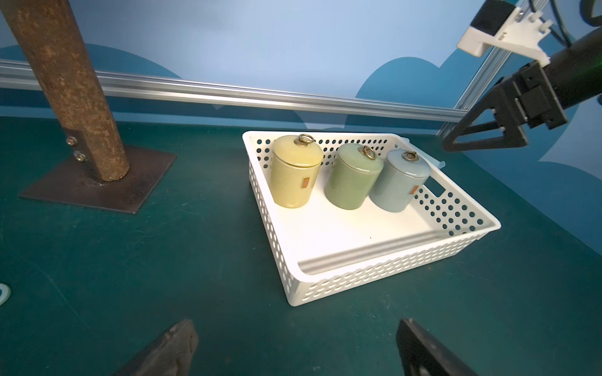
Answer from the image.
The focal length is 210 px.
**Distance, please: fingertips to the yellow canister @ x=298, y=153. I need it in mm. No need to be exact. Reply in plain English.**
It measures 236 millimeters.

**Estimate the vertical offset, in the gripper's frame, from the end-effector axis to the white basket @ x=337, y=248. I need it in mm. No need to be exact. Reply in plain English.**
The gripper should go 108 millimeters down.

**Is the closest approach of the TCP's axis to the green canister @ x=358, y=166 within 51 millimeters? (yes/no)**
No.

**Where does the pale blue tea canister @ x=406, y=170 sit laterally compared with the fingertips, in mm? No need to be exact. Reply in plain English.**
About 179 millimeters right.

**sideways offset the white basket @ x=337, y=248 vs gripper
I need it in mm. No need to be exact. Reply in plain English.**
About 60 millimeters right.

